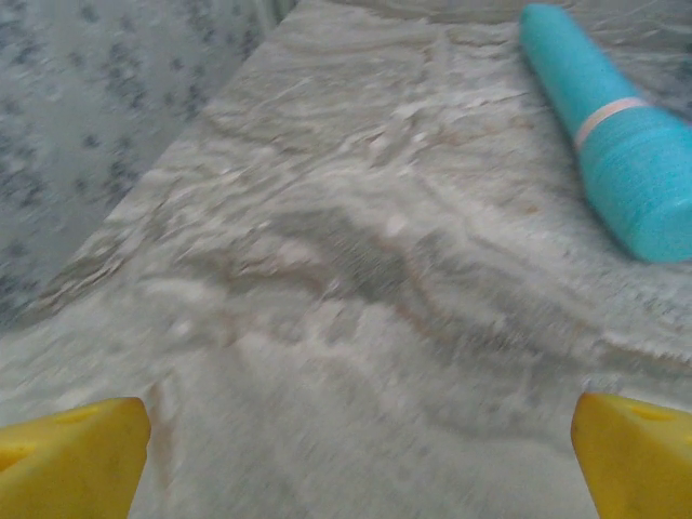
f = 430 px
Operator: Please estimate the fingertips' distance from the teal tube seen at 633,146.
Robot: 156 mm
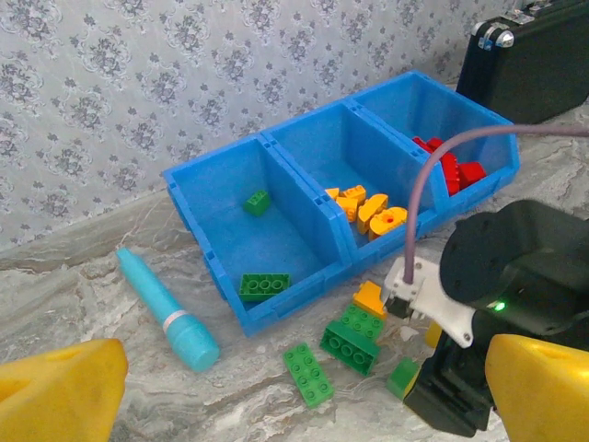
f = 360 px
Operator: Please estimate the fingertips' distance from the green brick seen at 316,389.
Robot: 328 mm
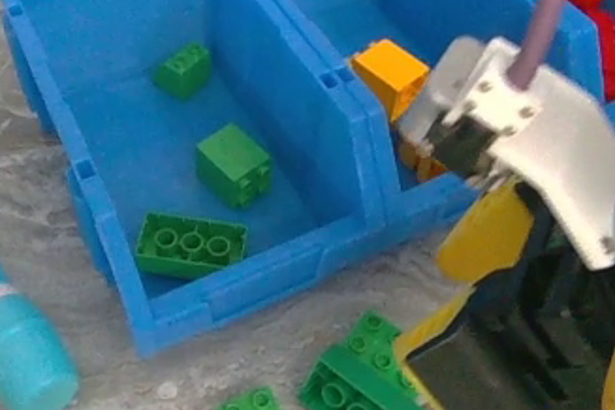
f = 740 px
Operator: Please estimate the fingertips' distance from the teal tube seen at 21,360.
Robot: 315 mm
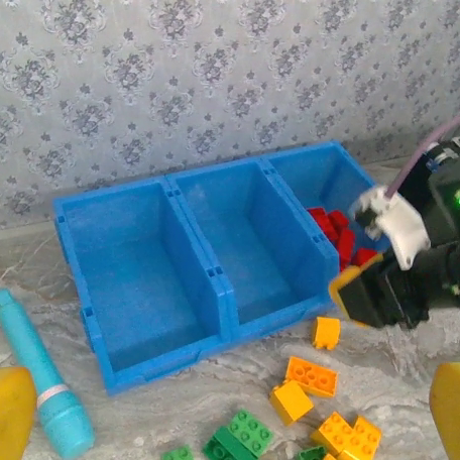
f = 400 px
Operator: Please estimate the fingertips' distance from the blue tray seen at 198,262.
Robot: 394 mm
